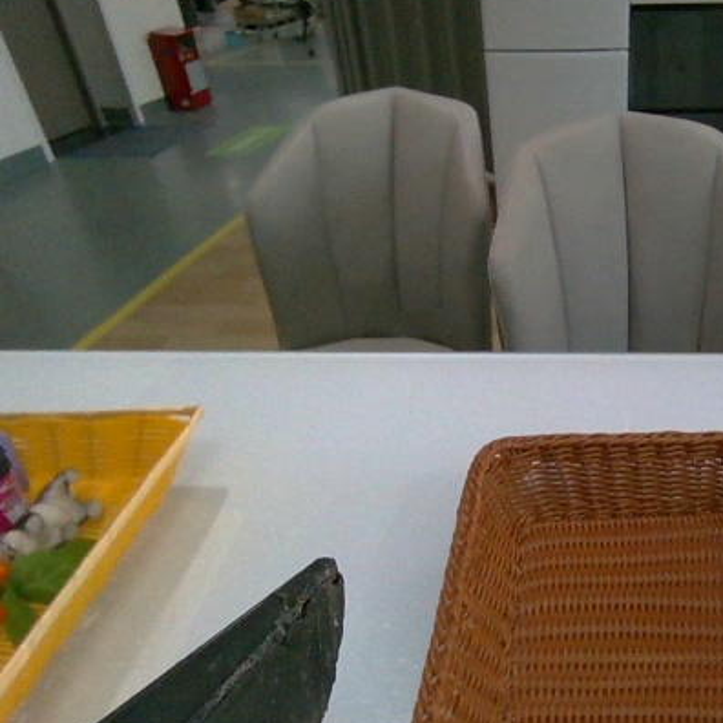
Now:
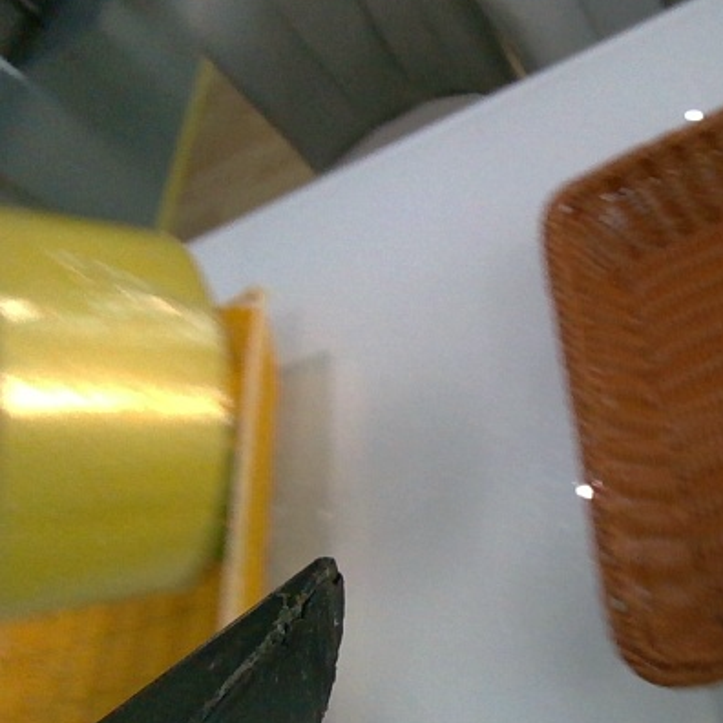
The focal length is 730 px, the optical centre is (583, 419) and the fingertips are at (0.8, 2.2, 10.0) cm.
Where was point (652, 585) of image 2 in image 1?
out of view
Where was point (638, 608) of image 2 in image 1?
out of view
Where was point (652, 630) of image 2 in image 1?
out of view
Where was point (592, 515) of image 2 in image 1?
[416, 713]
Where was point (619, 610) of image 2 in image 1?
out of view
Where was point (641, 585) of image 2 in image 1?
out of view
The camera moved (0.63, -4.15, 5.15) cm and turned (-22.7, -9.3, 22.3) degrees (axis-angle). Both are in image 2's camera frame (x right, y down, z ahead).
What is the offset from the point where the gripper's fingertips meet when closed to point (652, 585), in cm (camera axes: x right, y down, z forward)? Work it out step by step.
Same point in image 1: out of view, so can't triangulate
Depth ≈ 36.0 cm
Right of the camera = (x - centre x) × depth / focal length = (652 - 583) × 36.0 / 730 = 3.4 cm
Down from the camera = (y - centre y) × depth / focal length = (585 - 419) × 36.0 / 730 = 8.2 cm
From the fingertips = (right, down, depth) - fingertips = (3.4, 8.2, 36.0) - (0.8, 2.2, 10.0) = (2.6, 6.0, 26.0) cm
Would closing now pinch that exact spot? no
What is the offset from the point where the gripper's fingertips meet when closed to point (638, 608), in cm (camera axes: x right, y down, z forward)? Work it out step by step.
Same point in image 1: out of view, so can't triangulate
Depth ≈ 34.0 cm
Right of the camera = (x - centre x) × depth / focal length = (638 - 583) × 34.0 / 730 = 2.6 cm
Down from the camera = (y - centre y) × depth / focal length = (608 - 419) × 34.0 / 730 = 8.8 cm
From the fingertips = (right, down, depth) - fingertips = (2.6, 8.8, 34.0) - (0.8, 2.2, 10.0) = (1.8, 6.6, 24.0) cm
Would closing now pinch that exact spot? no
